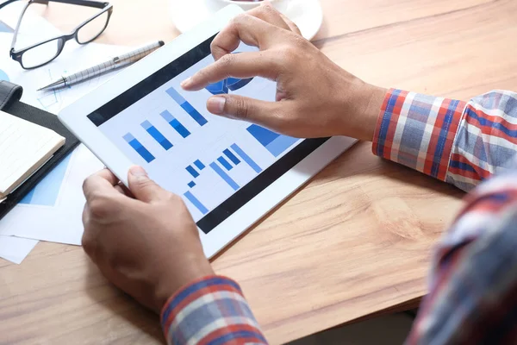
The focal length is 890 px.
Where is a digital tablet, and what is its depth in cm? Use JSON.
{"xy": [198, 137], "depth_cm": 80.3}
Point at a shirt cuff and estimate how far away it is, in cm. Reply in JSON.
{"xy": [418, 131], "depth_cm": 81.7}
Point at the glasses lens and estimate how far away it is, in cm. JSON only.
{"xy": [40, 54], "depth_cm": 91.1}
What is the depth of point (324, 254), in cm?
76.1
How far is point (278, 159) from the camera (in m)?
0.815
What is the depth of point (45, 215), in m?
0.779
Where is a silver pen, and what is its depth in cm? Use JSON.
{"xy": [104, 66], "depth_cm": 88.5}
